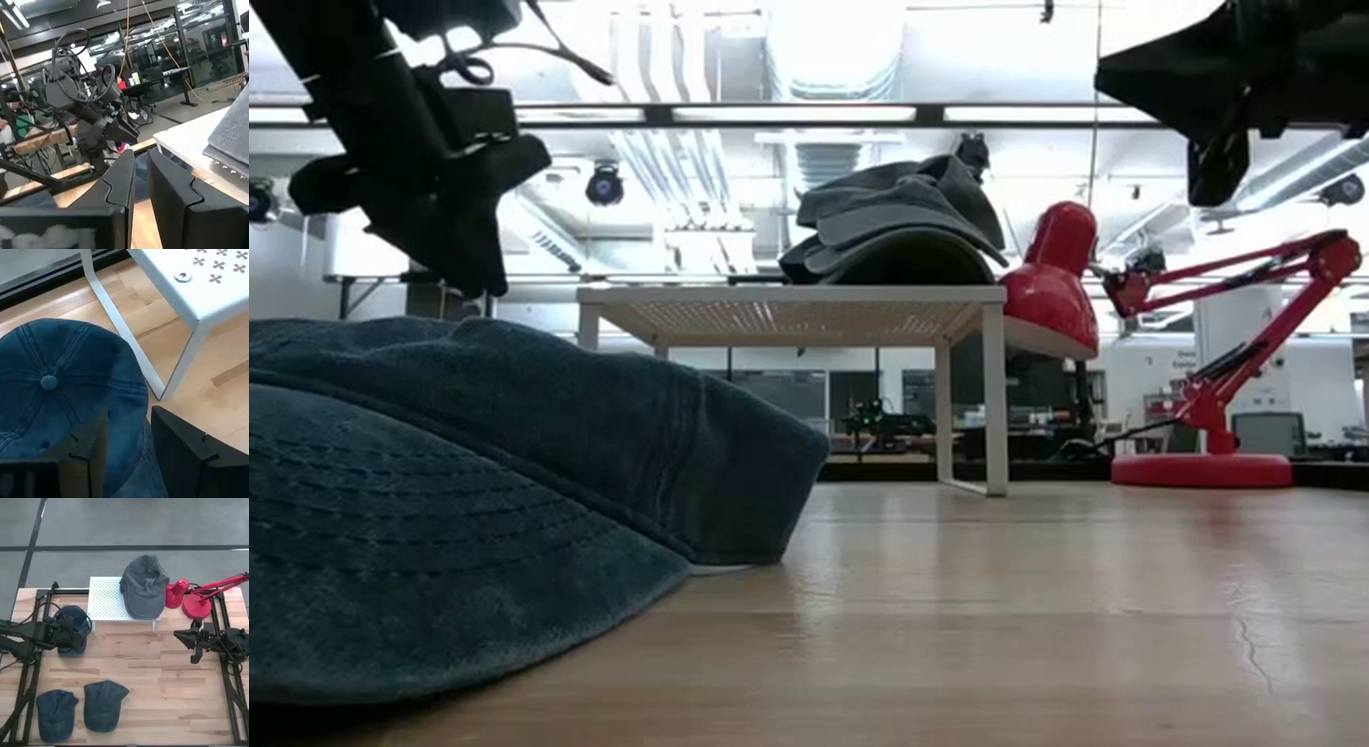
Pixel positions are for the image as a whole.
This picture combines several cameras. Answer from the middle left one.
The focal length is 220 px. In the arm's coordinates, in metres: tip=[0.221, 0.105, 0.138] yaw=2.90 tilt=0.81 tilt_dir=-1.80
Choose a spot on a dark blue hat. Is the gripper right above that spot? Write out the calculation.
Dark blue hat: at (48, 408)
Going straight down, the gripper lands at: (122, 446)
Gap right in the image: about -0.075 m
Gap up in the image: about 0.041 m
Image right, in the arm's axes = (cos(yaw), sin(yaw)) = (cos(2.90), sin(2.90)) = (-0.971, 0.239)
Image up, in the arm's axes = (-sin(yaw), cos(yaw)) = (-0.239, -0.971)
Move = gap right * image right + gap up * image up = -0.075 * (-0.971, 0.239) + 0.041 * (-0.239, -0.971) = (0.063, -0.058) m
Target = tip + move = (0.221, 0.105) + (0.063, -0.058) = (0.284, 0.047) m
Length of the move = sqrt(0.063^2 + (-0.058)^2) = 0.086 m
Lined up (within 0.02 m)? 0.086 >= 0.02, so no
